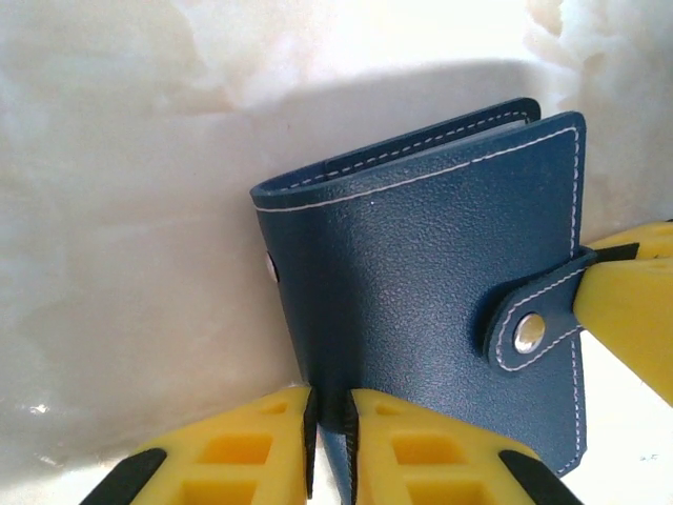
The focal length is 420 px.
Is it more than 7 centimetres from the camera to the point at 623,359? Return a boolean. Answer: true
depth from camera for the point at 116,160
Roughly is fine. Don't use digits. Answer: seven centimetres
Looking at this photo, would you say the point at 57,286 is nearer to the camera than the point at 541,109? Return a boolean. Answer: true
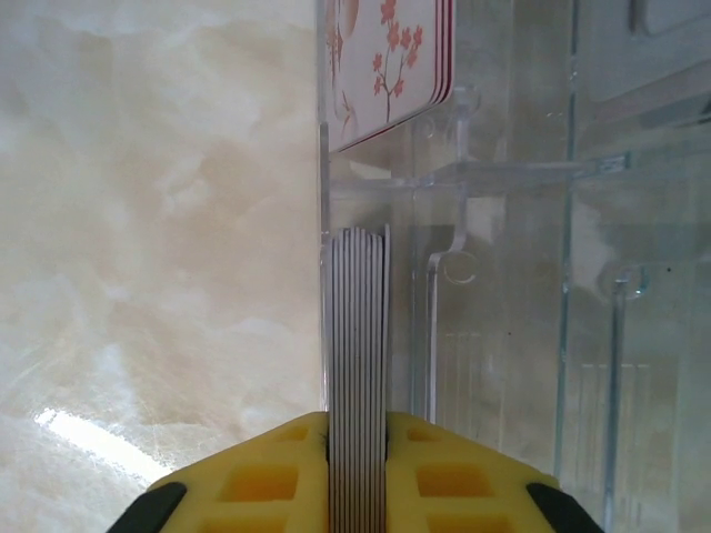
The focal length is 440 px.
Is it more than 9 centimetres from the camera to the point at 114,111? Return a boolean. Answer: true
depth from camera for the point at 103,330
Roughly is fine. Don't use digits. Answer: thirteen centimetres
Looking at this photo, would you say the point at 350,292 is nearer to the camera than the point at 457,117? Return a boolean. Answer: true
